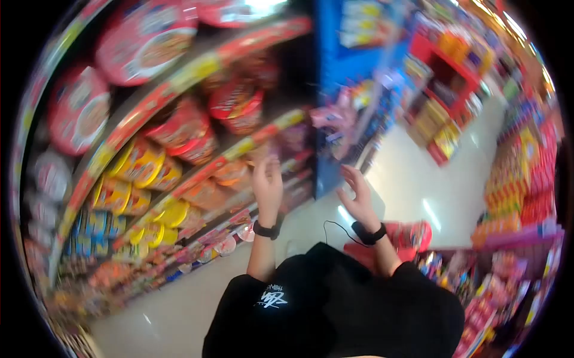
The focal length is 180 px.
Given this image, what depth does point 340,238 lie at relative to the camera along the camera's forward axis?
53.55 inches

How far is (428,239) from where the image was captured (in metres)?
0.633

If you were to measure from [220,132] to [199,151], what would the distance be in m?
0.135

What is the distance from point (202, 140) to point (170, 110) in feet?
0.431

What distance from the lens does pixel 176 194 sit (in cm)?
46.4

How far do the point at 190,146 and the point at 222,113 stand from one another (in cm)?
10.5

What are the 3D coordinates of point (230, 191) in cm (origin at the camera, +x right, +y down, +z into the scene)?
(-23.0, 3.6, 69.2)

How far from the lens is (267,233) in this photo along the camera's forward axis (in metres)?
0.390

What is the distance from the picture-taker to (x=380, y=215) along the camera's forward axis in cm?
136.2

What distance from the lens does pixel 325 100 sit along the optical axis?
1.411 feet

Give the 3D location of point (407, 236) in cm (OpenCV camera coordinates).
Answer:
(56.5, 26.1, 72.3)

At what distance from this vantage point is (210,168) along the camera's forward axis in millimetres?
482

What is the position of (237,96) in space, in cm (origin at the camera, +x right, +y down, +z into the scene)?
(-12.5, -20.7, 39.5)

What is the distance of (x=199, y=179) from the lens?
18.87 inches

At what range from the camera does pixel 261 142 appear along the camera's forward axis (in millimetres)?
536

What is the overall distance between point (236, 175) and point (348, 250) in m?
1.204
